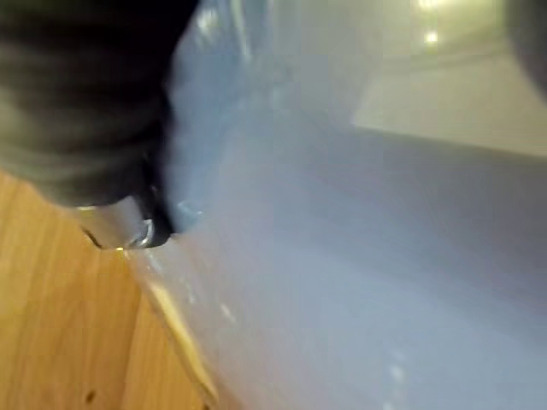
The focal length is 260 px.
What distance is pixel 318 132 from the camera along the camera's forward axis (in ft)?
0.297

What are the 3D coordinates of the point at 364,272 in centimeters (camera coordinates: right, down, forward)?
(3.7, 2.2, 9.9)

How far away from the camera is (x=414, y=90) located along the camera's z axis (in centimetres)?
7.3

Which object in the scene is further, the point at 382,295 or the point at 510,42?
the point at 382,295

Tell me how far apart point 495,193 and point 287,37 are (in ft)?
0.252

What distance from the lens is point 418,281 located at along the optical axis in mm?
90

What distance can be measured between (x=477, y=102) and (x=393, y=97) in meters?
0.021

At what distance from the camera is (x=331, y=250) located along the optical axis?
0.102 metres

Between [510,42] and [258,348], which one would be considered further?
[258,348]

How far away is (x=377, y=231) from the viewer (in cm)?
9.1

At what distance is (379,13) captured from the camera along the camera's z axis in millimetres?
70

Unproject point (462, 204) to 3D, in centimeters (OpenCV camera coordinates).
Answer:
(5.8, -0.3, 7.6)

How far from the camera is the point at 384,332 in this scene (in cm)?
10.1

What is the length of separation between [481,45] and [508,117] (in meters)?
0.019

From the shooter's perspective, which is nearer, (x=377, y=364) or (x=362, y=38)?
(x=362, y=38)

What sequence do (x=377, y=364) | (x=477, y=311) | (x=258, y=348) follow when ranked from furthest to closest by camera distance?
(x=258, y=348)
(x=377, y=364)
(x=477, y=311)

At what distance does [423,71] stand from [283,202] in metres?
0.061

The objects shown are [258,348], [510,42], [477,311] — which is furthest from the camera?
[258,348]

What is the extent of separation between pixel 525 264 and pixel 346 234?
50 millimetres

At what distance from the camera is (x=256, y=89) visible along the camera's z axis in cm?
9.5

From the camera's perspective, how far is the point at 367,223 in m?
0.092

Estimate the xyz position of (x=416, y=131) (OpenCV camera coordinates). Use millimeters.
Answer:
(44, -24, 76)

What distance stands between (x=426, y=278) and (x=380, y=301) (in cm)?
1.9
